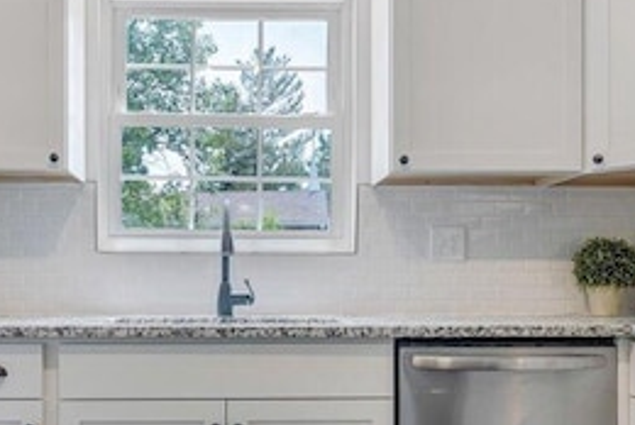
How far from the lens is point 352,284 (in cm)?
279

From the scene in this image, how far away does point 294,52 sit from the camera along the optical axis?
2.98 meters

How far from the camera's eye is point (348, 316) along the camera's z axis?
276 centimetres

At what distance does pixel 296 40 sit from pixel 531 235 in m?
1.12

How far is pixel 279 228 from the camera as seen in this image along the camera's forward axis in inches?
113

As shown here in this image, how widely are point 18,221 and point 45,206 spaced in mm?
109

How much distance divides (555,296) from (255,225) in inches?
43.8

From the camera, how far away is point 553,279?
286 centimetres

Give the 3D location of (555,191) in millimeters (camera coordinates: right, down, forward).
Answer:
(840, -63, 2887)

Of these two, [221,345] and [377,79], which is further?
[377,79]

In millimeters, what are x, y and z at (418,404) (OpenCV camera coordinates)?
(274, 532, 2122)

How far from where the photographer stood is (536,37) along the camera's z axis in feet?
8.45

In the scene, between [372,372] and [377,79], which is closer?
[372,372]

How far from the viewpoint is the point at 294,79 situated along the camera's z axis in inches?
117

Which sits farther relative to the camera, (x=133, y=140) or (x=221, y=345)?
(x=133, y=140)

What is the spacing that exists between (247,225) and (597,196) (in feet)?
4.12

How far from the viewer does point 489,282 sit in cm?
284

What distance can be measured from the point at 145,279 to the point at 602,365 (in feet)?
4.94

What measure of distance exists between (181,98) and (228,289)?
0.81m

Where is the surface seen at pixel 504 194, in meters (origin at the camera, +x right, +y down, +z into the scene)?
(0.66, -0.06, 2.88)

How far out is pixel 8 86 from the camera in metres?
2.37
